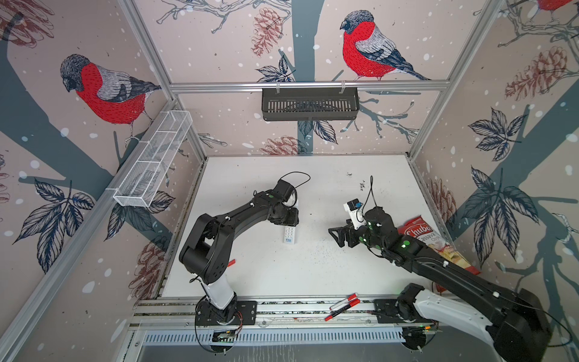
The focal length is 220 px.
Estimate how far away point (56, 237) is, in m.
0.53
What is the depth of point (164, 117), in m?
0.90
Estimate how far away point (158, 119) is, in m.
0.89
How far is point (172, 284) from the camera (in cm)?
84.0
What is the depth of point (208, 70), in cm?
93.5
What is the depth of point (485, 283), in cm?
45.6
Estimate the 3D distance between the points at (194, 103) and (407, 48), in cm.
96.0
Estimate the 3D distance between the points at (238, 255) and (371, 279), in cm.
52.4
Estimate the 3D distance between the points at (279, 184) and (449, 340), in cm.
74.3
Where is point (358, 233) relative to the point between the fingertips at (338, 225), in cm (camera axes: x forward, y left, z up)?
-10.8, -4.4, 0.2
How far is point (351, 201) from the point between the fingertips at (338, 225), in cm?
14.2
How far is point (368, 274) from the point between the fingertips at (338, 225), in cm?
22.9
